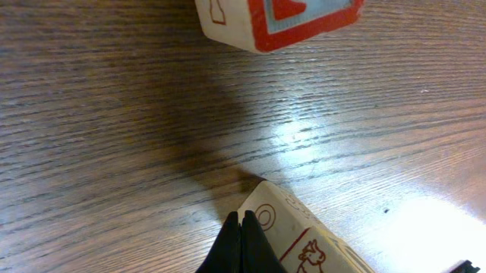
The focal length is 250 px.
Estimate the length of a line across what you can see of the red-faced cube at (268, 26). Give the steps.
Real size ≈ 3.7 cm
Edge pixels: (202, 26), (344, 26)
Size in pixels = 344 − 202 = 142 px
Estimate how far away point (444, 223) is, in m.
0.278
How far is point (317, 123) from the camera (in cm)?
11.2
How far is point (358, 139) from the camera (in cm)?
13.2
